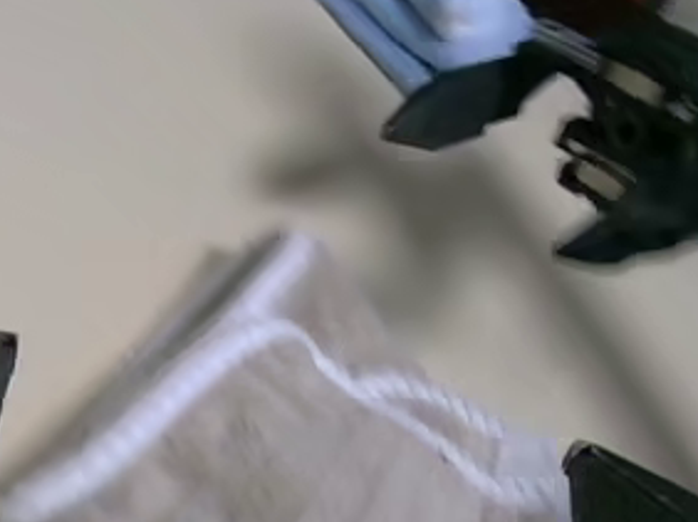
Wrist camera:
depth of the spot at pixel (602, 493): 11.7 centimetres
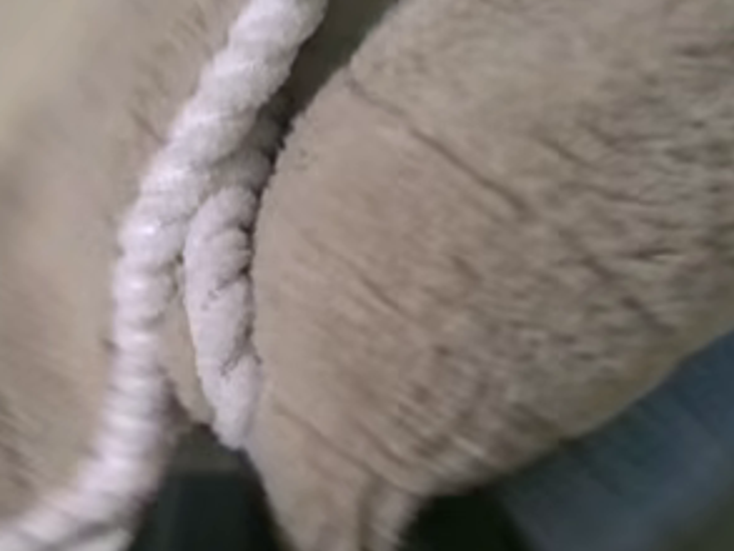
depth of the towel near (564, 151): 10.0 centimetres
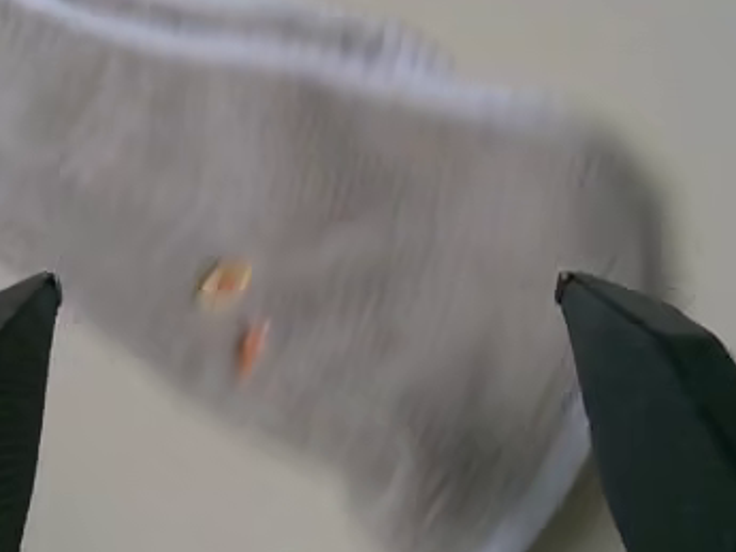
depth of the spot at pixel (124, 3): 31.4 centimetres
